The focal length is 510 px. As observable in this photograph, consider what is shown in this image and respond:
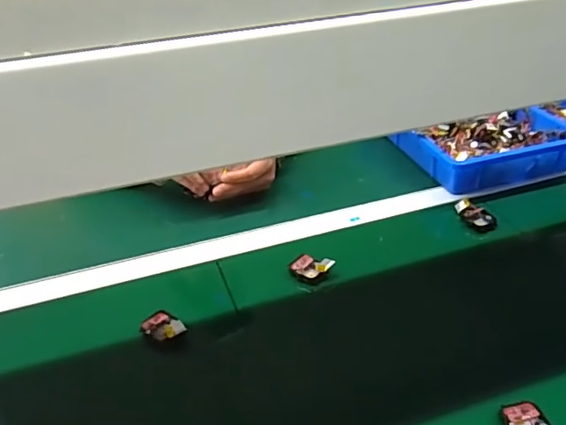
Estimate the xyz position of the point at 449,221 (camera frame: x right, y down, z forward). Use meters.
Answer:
(0.245, 0.014, 0.755)

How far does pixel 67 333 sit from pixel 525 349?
1316mm

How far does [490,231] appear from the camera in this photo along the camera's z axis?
28.15 inches

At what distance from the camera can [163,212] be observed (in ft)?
2.584

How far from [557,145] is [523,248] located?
0.847m

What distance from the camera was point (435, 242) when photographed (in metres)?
0.717

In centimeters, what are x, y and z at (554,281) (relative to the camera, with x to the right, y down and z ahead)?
(82.4, 20.9, 156.4)

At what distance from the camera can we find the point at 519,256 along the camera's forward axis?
1564 millimetres

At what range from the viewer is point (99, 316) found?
2.525ft

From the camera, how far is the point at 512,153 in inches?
31.04

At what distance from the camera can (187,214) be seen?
794mm

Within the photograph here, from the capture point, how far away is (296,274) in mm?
651

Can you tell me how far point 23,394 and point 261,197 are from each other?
0.475 m

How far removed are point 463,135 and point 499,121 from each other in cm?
9.9

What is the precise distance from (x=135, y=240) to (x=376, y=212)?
1.182 ft

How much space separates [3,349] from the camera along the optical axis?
662 millimetres

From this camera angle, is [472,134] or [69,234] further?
[472,134]

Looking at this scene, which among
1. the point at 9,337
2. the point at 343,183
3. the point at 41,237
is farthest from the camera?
the point at 343,183

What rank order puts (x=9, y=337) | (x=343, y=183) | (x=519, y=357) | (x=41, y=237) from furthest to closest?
(x=519, y=357), (x=343, y=183), (x=41, y=237), (x=9, y=337)

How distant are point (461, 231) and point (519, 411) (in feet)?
0.974

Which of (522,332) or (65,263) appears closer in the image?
(65,263)

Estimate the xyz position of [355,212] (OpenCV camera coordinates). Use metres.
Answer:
(0.107, 0.001, 0.759)

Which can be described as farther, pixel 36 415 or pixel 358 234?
pixel 36 415
